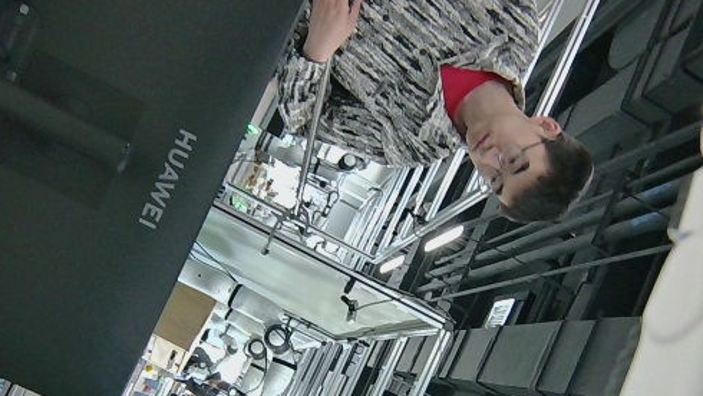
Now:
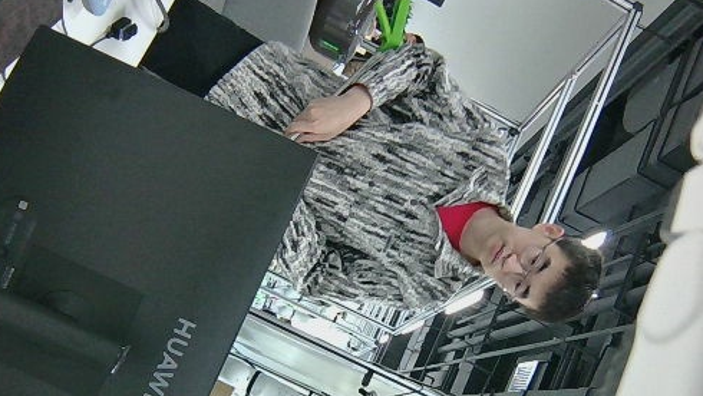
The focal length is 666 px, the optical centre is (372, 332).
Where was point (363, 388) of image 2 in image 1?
[345, 295]
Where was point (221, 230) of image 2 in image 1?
[222, 43]
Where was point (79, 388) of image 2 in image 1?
[82, 194]
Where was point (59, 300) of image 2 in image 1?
[61, 106]
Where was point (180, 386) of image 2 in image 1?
[180, 197]
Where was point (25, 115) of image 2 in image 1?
out of view
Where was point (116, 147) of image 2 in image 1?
out of view
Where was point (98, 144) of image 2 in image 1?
out of view
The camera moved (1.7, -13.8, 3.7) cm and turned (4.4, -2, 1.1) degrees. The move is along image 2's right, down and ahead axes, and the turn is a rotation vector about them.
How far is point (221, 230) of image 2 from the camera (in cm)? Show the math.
Match in image 1: (222, 43)
Lens distortion: small
Corrected for the turn = (222, 43) rotated by (-4.4, 2, -1.1) degrees = (245, 106)
Shift in y = 106 - 230 = -124 px
Pixels from centre = 106 - 332 = -226 px
Depth = (focal length · move down - pixels from centre · move ahead) / shift = (666 · (-13.8) - (-226) · 3.7) / (-124) = (-9190.8 - (-836.2)) / (-124) = -8354.6 / (-124) = 67.4 cm
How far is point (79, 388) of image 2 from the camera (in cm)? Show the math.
Match in image 1: (82, 194)
Lens distortion: small
Corrected for the turn = (82, 194) rotated by (-4.4, 2, -1.1) degrees = (111, 253)
Shift in y = 253 - 388 = -135 px
Pixels from centre = 253 - 332 = -79 px
Depth = (focal length · move down - pixels from centre · move ahead) / shift = (666 · (-13.8) - (-79) · 3.7) / (-135) = (-9190.8 - (-292.3)) / (-135) = -8898.5 / (-135) = 65.9 cm
